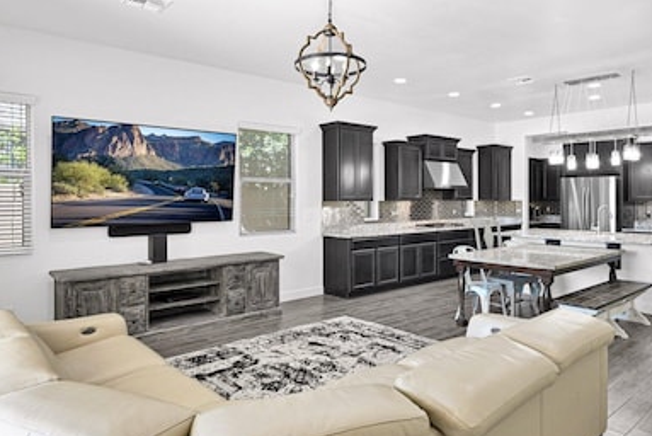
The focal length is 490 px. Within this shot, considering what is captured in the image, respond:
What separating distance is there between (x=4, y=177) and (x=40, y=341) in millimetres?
2642

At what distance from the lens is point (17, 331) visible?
244 centimetres

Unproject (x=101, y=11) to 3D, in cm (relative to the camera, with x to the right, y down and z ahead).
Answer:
(-184, -172, 416)

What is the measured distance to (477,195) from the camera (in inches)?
361

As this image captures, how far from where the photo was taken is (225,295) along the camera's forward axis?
18.2ft

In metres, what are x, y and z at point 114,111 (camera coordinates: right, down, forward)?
(-2.16, -1.11, 5.23)

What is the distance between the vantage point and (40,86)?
15.7 feet

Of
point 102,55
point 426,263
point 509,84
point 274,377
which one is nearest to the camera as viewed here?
point 274,377

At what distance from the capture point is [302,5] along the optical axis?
3.93 meters

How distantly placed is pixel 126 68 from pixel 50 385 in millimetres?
4412

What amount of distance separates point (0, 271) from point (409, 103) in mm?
5837

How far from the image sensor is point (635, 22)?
4.08 m

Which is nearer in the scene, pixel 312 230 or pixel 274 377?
pixel 274 377

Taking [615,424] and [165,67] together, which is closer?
[615,424]

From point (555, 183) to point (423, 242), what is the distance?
3.99 meters

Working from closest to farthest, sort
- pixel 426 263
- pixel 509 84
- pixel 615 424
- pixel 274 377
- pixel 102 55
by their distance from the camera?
pixel 615 424, pixel 274 377, pixel 102 55, pixel 509 84, pixel 426 263

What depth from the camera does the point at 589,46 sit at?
4788mm

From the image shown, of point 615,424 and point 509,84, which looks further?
point 509,84

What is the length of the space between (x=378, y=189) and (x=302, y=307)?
2.55 metres

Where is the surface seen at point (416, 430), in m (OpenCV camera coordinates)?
(0.27, 0.62, 1.45)

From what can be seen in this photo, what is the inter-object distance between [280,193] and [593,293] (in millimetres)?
3934

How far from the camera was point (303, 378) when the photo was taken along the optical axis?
12.3 feet

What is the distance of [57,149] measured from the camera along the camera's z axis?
16.0 feet
